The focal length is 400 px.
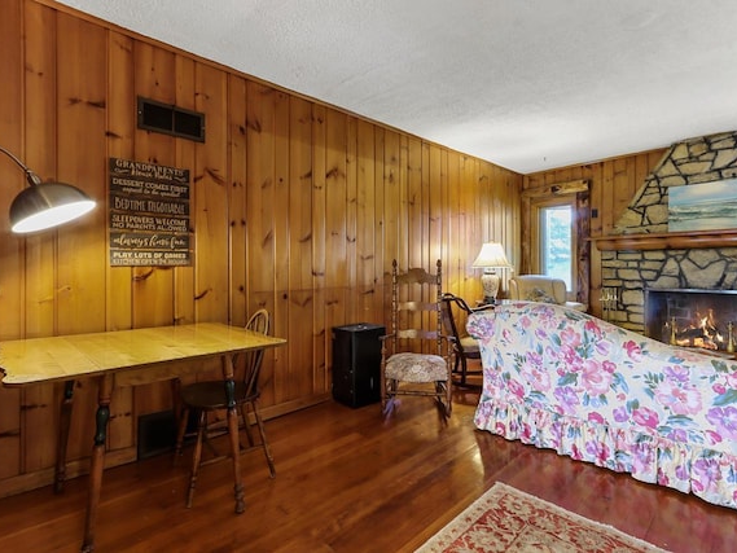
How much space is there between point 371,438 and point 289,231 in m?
1.65

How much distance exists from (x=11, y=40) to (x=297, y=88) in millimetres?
1701

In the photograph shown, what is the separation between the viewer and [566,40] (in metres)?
2.48

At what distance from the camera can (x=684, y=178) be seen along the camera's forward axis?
180 inches

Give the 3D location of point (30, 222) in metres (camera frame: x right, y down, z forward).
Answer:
(-1.47, -0.24, 1.70)

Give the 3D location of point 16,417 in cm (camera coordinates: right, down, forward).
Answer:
(-181, 72, 200)

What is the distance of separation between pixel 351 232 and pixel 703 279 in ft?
13.0

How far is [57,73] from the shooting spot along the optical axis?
6.93ft

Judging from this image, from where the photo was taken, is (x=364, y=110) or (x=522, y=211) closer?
(x=364, y=110)

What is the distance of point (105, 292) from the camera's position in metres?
2.27

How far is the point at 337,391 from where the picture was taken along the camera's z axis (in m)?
3.37

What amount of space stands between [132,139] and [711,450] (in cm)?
355

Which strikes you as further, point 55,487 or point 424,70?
point 424,70

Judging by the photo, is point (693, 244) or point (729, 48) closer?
point (729, 48)

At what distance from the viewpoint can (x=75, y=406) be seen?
2153mm

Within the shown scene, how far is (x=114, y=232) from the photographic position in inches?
90.2

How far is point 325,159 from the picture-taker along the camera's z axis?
341 centimetres

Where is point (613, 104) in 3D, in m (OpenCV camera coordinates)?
(2.10, -1.48, 3.48)

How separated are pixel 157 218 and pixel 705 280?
543cm

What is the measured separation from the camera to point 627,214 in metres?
5.00

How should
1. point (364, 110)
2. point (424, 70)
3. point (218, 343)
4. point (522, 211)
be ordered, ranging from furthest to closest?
point (522, 211)
point (364, 110)
point (424, 70)
point (218, 343)

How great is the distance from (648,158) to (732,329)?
7.04 feet

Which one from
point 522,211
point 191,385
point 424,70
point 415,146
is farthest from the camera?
point 522,211
